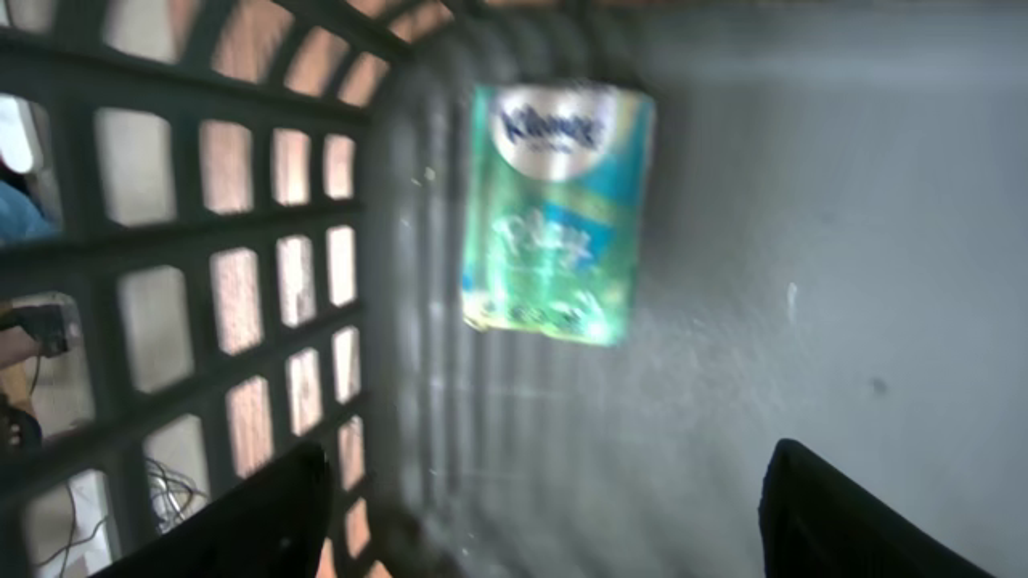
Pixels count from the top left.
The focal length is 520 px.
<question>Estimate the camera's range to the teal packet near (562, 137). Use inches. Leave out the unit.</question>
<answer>5.9</answer>
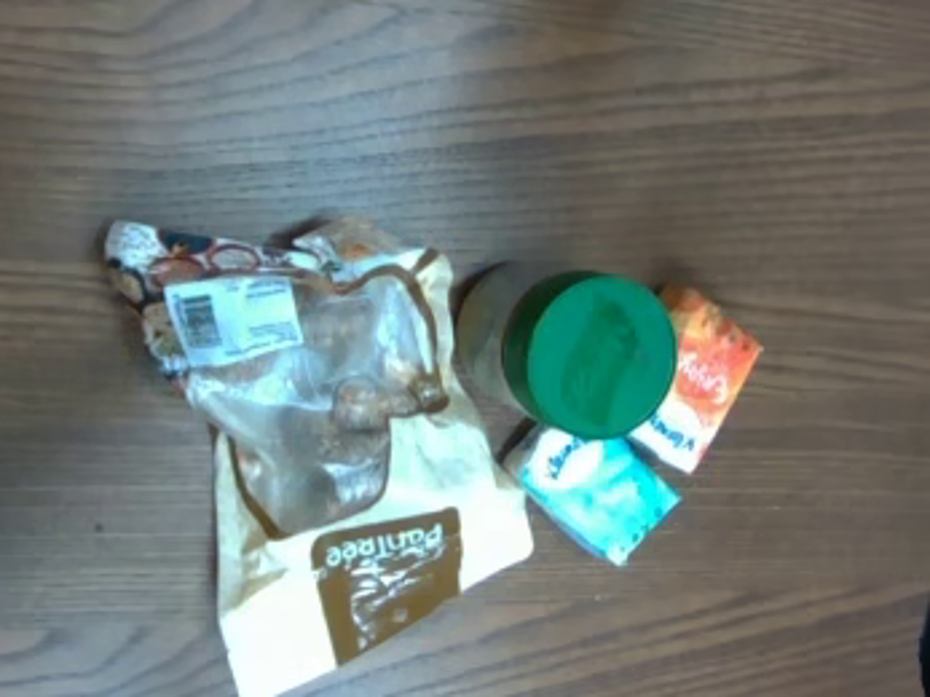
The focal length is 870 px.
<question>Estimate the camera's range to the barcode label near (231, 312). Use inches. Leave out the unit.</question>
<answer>13.6</answer>
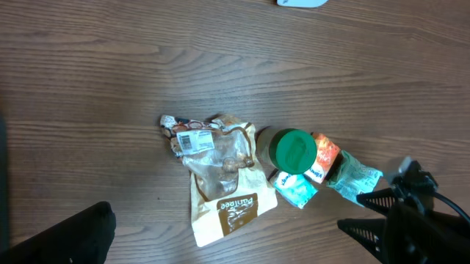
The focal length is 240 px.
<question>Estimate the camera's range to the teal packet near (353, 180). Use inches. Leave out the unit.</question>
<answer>17.3</answer>
